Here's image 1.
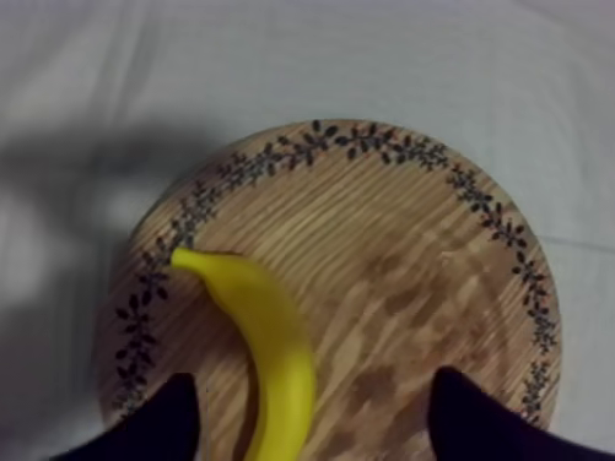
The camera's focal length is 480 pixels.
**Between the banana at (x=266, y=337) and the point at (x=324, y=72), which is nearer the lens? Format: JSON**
{"answer": "banana at (x=266, y=337)"}

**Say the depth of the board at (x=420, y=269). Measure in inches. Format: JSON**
{"answer_in": 12.4}

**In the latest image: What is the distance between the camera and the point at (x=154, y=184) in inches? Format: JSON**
{"answer_in": 11.6}

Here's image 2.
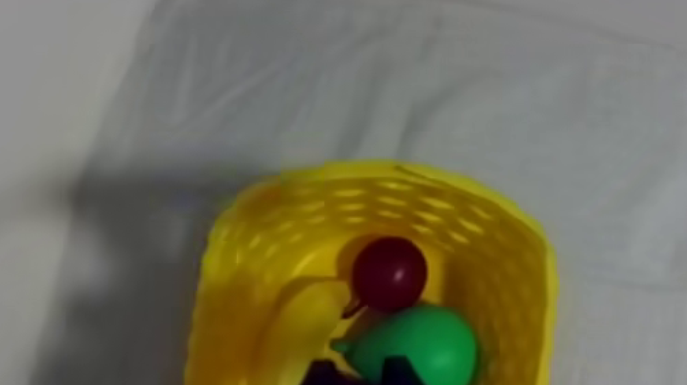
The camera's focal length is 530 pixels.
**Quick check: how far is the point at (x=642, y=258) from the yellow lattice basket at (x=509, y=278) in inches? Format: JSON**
{"answer_in": 6.5}

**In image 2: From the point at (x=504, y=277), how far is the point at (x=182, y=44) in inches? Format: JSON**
{"answer_in": 13.9}

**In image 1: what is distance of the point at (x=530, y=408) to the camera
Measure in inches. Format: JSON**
{"answer_in": 12.2}

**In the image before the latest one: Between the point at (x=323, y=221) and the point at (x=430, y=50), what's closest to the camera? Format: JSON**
{"answer": "point at (x=323, y=221)"}

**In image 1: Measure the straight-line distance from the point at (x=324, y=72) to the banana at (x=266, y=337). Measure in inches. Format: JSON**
{"answer_in": 7.4}

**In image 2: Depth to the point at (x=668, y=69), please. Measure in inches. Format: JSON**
{"answer_in": 17.0}

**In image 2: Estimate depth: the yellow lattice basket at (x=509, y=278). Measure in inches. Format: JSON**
{"answer_in": 12.0}

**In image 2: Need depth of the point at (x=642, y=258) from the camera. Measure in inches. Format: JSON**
{"answer_in": 15.1}

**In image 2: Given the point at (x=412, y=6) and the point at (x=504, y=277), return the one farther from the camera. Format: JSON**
{"answer": "point at (x=412, y=6)"}

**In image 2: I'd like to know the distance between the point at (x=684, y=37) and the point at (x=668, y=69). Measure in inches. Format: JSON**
{"answer_in": 1.4}

